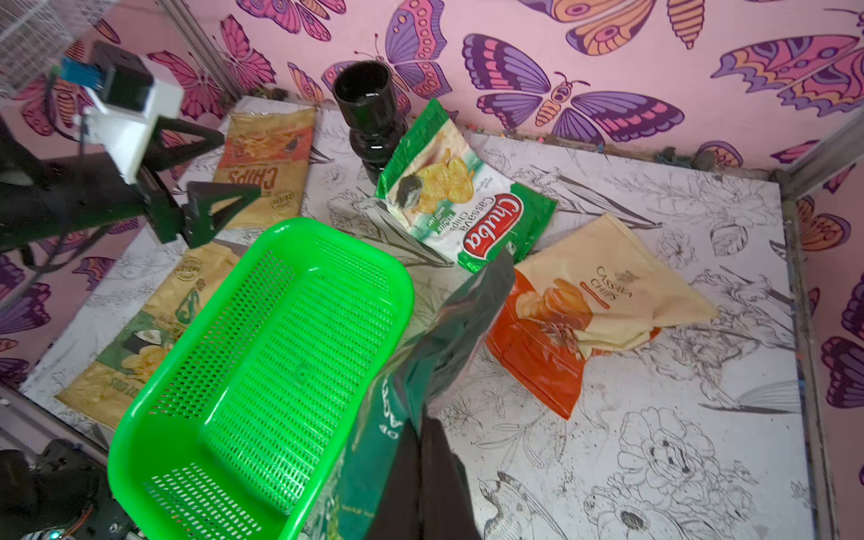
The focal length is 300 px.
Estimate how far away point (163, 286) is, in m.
0.561
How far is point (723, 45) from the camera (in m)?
0.413
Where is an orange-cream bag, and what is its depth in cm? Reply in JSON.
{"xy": [595, 291], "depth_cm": 44.8}
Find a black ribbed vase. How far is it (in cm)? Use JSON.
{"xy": [373, 79], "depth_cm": 49.0}
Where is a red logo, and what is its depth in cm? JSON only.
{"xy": [502, 216], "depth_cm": 51.0}
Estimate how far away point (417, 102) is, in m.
0.659
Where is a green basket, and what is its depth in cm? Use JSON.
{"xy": [235, 428], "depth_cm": 44.4}
